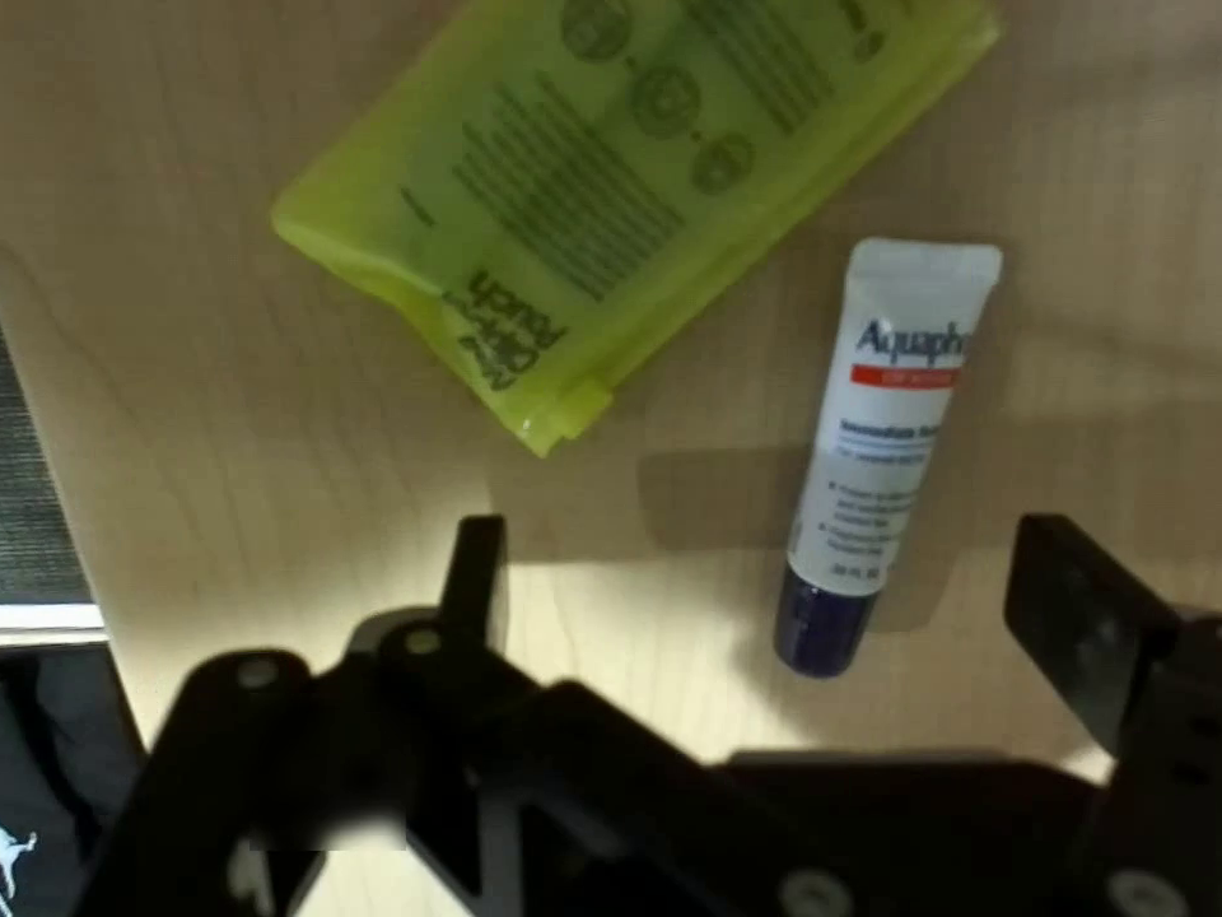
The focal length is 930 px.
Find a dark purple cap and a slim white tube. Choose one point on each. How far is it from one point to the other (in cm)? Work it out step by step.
Dark purple cap: at (824, 615), depth: about 17.4 cm
Slim white tube: at (920, 284), depth: about 15.0 cm
Gap in the image plane: about 5.8 cm
Depth gap = 17.4 - 15.0 = 2.4 cm
Straight-line distance = sqrt(gap in the image plane^2 + depth gap^2) = sqrt(5.8^2 + 2.4^2) = 6.3 cm
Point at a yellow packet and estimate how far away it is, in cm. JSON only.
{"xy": [603, 144], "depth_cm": 13.3}
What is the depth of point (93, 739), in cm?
29.5
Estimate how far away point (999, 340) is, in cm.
16.8
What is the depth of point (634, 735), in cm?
9.1
